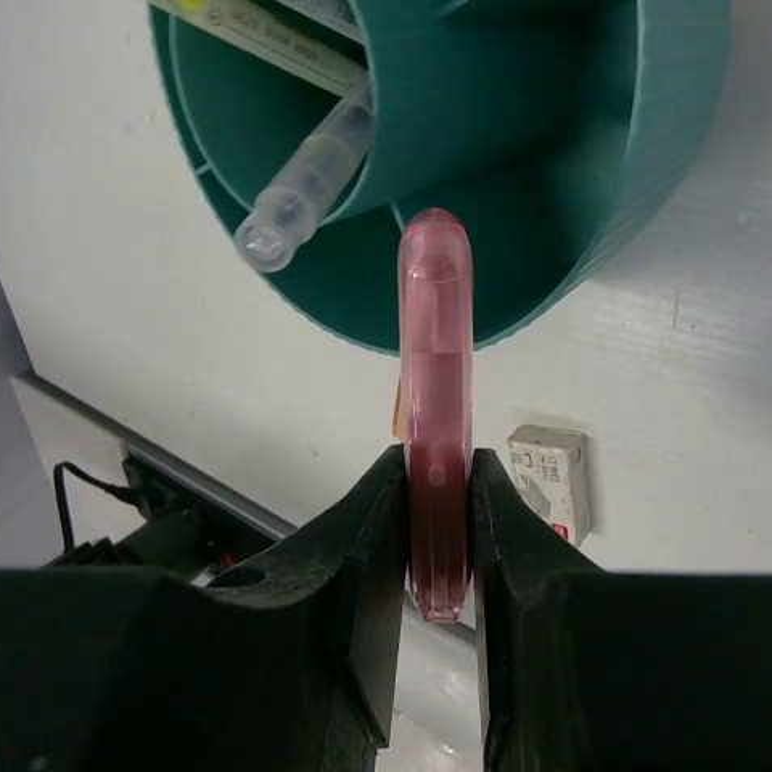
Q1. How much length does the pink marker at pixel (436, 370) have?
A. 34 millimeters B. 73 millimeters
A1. B.

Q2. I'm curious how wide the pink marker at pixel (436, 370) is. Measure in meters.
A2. 0.013 meters.

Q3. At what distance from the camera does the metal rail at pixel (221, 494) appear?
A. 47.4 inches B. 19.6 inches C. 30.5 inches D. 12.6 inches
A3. B.

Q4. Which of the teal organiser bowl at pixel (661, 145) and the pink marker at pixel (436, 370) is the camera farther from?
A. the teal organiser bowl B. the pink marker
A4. A.

